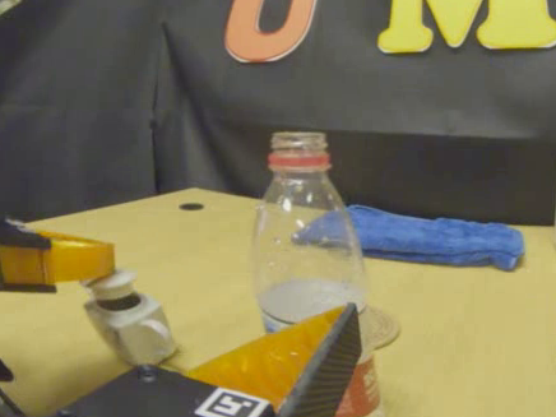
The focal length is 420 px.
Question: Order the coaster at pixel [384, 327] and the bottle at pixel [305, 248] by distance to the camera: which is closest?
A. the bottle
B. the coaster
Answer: A

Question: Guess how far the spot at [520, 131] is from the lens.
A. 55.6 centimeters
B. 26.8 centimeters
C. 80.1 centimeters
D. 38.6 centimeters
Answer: A

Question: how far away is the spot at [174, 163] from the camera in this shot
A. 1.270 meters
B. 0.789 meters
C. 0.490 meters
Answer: A

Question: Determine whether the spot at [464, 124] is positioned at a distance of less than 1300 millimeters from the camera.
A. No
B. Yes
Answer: B

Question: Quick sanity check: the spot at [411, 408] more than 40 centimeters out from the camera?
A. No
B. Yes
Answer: A

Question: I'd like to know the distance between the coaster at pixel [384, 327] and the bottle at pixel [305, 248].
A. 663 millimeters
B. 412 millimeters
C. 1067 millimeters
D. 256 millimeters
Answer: D

